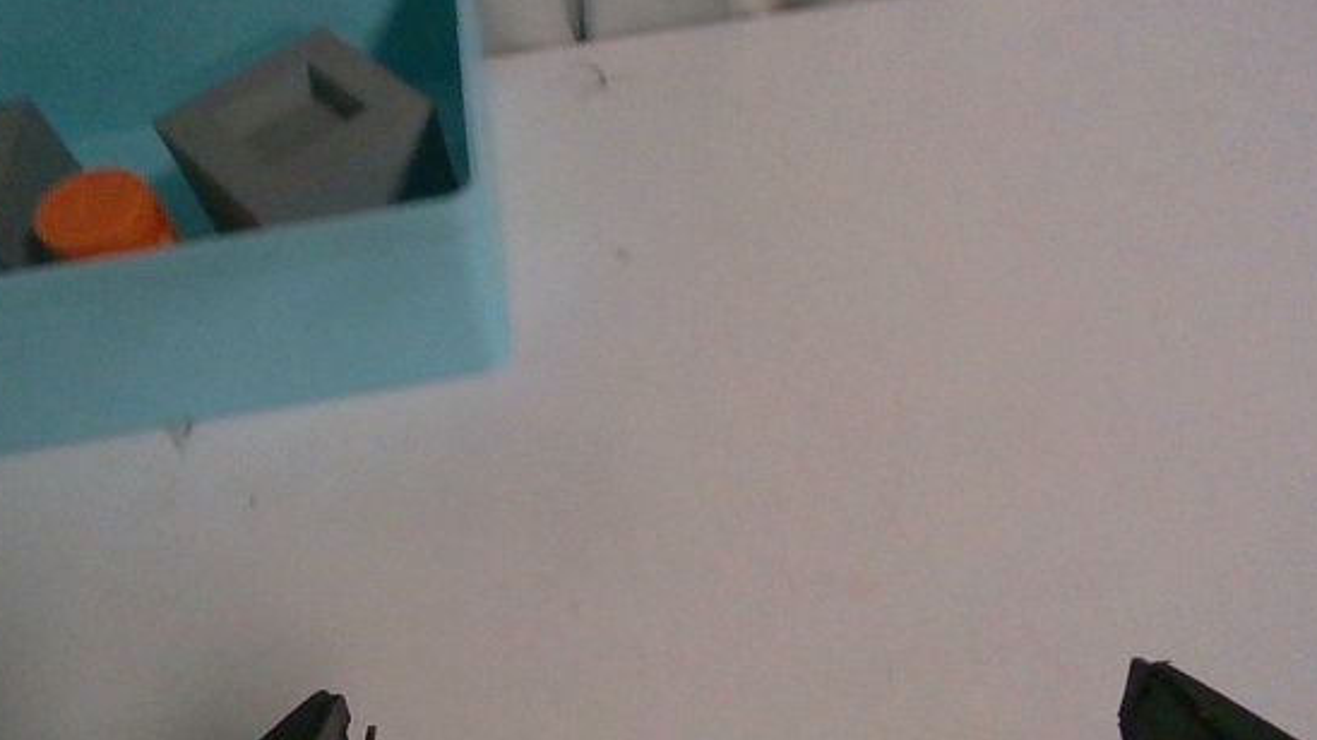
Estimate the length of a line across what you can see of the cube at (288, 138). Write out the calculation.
True span ≈ 10.6 cm
Endpoints: (184, 170), (425, 97)
Apparent span = √((425 - 184)² + (170 - 97)²) = 252 px
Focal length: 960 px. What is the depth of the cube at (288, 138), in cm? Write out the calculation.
Distance from the camera = focal length · true span / apparent span = 960 · 10.6 / 252 = 40.4 cm
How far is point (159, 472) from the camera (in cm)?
40.9
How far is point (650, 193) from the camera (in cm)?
47.4
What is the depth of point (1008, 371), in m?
0.402
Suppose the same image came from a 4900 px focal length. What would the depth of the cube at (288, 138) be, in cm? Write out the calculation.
Distance from the camera = focal length · true span / apparent span = 4900 · 10.6 / 252 = 206.1 cm
